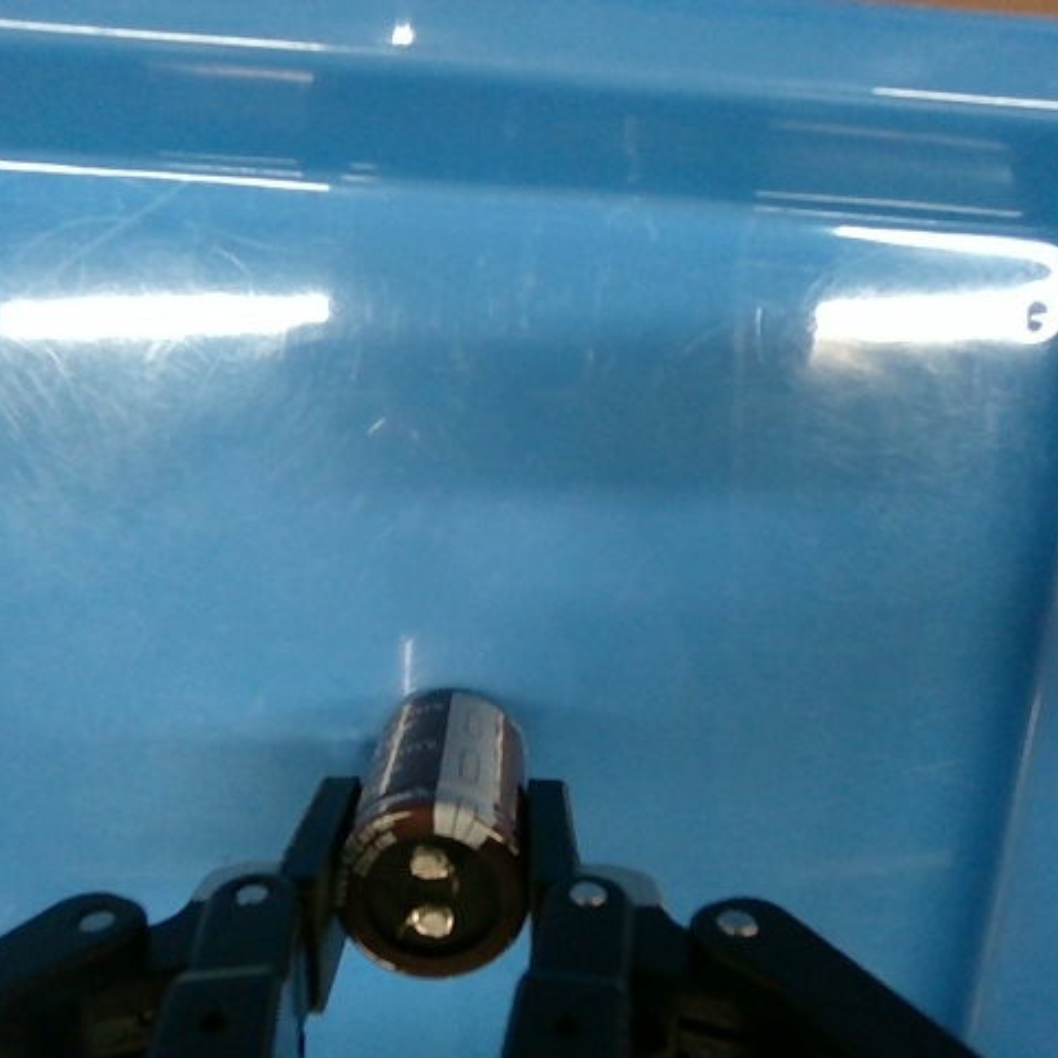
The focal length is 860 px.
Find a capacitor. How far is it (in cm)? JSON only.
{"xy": [437, 832], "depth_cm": 13.0}
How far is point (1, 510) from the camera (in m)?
0.162
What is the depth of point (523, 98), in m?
0.131
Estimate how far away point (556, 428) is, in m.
0.164
